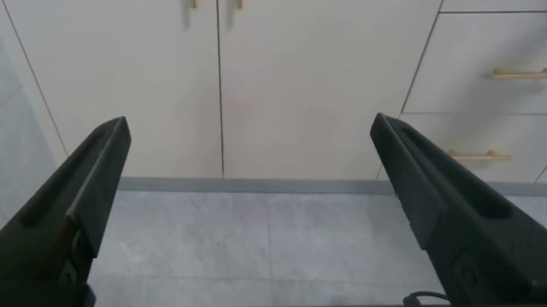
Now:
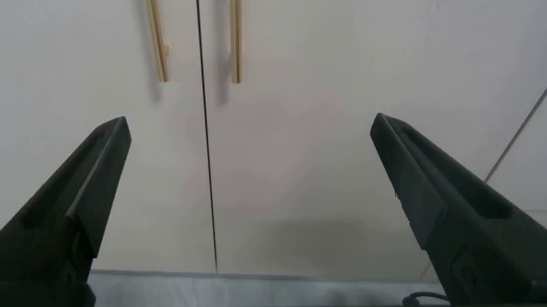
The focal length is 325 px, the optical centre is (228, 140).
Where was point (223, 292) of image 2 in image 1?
[227, 201]
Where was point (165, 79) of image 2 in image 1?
[194, 6]
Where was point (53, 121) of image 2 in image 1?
[118, 41]
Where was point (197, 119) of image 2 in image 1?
[213, 39]
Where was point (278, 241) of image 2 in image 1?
[267, 143]
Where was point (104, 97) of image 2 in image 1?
[154, 22]
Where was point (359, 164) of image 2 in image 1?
[320, 73]
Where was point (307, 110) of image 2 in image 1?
[283, 32]
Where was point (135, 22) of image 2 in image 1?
out of view
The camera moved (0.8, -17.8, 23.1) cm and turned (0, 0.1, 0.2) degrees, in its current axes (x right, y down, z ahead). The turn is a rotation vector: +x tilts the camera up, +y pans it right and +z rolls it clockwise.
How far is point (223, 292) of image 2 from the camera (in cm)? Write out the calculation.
Same point in image 1: (227, 201)
Lens distortion: small
Without the rotation = (227, 201) rotated by (0, -0.1, -0.2) degrees = (227, 201)
Parallax in y = 201 - 292 = -91 px
Pixels from centre = 201 - 140 = 61 px
Depth = (focal length * move down - pixels from centre * move ahead) / parallax = (325 * (-17.8) - 61 * 23.1) / (-91) = (-5785 - 1409.1) / (-91) = -7194.1 / (-91) = 79.1 cm
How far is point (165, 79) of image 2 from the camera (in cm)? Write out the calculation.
Same point in image 1: (194, 6)
Lens distortion: small
Without the rotation = (194, 6) rotated by (0, -0.1, -0.2) degrees = (193, 6)
Parallax in y = 6 - 79 = -73 px
Pixels from centre = 6 - 140 = -134 px
Depth = (focal length * move down - pixels from centre * move ahead) / parallax = (325 * (-17.8) - (-134) * 23.1) / (-73) = (-5785 - (-3095.4)) / (-73) = -2689.6 / (-73) = 36.8 cm
